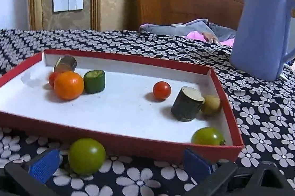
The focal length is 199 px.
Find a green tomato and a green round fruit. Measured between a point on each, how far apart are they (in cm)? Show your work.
Green tomato: pixel (207, 136), depth ≈ 18.1 cm
Green round fruit: pixel (86, 155), depth ≈ 16.1 cm
Offset in the image plane ≈ 11.5 cm
Depth offset = 18.1 - 16.1 = 2.0 cm
Distance = sqrt(offset in the image plane^2 + depth offset^2) = sqrt(11.5^2 + 2.0^2) = 11.7 cm
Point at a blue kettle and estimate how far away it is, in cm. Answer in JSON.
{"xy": [263, 31], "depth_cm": 35.7}
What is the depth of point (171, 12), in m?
1.302
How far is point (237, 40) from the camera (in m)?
0.431
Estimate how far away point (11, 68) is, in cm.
34.6
